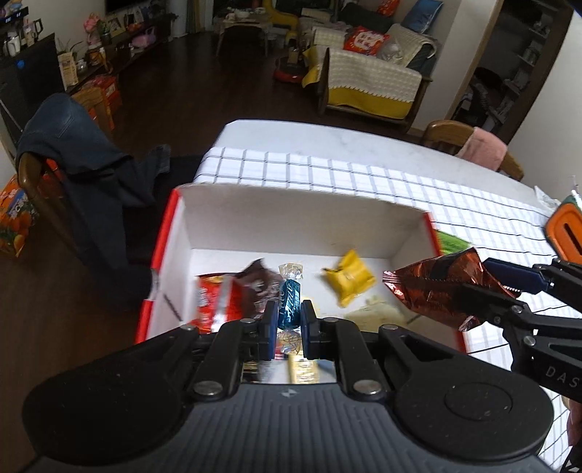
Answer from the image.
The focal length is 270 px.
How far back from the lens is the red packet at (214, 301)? 26 cm
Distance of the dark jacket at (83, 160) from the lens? 51 cm
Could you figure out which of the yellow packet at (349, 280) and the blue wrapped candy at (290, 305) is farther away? the yellow packet
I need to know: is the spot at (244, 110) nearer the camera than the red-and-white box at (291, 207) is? no
